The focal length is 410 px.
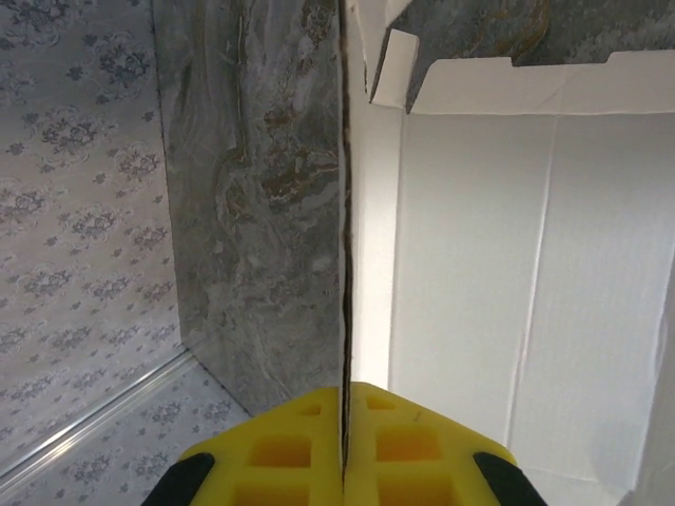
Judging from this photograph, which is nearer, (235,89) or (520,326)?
(520,326)

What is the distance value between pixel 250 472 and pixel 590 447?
9.15 inches

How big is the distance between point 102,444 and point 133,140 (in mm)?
509

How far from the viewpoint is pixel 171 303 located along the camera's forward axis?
0.683m

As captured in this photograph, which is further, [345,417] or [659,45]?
[659,45]

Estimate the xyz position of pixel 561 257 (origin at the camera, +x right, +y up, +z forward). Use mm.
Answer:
(114, -2, 210)

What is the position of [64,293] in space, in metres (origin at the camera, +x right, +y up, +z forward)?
(-0.339, -0.050, 0.504)

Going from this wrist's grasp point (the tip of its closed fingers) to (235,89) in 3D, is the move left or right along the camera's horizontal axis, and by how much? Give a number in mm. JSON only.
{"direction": "left", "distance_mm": 92}

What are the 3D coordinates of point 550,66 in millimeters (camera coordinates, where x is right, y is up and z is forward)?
(104, 92, 201)

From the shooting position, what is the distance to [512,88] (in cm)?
20.8

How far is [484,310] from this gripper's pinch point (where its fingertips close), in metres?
0.159

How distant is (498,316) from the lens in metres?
0.228

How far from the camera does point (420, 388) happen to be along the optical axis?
9.86 inches

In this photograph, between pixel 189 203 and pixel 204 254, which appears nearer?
pixel 189 203

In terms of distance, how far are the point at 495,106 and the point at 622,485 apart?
21.3cm

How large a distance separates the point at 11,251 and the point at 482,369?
465mm

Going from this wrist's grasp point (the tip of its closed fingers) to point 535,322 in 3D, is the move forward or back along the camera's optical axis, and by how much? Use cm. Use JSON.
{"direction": "forward", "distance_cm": 12.8}

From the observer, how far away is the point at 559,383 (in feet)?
0.727

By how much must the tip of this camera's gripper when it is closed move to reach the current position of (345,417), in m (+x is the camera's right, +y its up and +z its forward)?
(0.000, 0.005, -0.019)

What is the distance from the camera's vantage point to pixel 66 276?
493mm

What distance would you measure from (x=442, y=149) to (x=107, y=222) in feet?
1.408

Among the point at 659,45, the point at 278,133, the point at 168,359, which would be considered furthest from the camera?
the point at 168,359

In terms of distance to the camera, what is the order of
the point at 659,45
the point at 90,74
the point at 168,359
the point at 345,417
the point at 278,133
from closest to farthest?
the point at 345,417
the point at 659,45
the point at 278,133
the point at 90,74
the point at 168,359

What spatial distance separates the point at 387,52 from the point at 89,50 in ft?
0.971

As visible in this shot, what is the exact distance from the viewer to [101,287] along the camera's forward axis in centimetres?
54.4

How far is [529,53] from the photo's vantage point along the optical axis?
8.14 inches

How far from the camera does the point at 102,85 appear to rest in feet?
1.298
